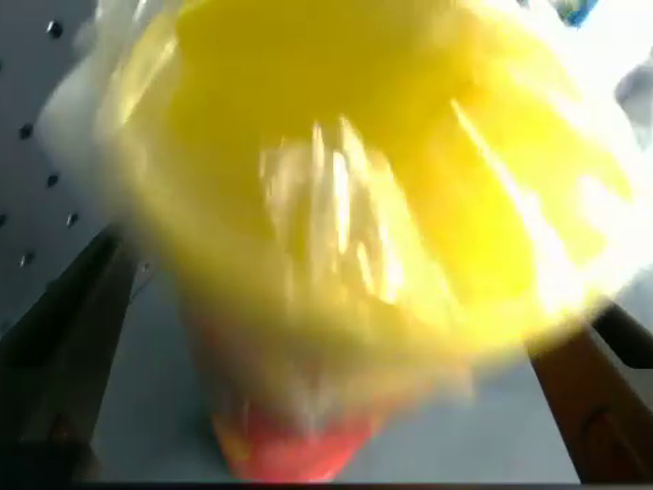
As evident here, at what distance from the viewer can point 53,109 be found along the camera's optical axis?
15.8cm

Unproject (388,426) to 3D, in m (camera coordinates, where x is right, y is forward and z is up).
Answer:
(0.032, 0.242, -0.097)

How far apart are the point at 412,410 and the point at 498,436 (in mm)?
45

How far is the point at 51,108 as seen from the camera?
156 millimetres

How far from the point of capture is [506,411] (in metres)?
0.253

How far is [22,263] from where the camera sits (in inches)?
7.03

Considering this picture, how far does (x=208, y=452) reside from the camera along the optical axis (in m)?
0.224

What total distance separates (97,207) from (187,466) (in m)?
0.136

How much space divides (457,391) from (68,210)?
222 millimetres

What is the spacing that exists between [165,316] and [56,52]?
0.524 ft

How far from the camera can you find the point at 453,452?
23.7 centimetres

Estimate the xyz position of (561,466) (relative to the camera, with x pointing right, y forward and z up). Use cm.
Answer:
(11.9, 24.0, -11.3)

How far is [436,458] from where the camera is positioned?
23.5 centimetres

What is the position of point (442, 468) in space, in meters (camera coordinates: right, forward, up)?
(0.058, 0.232, -0.114)

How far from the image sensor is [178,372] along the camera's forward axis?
0.805 feet

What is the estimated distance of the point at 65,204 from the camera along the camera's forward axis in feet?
0.605
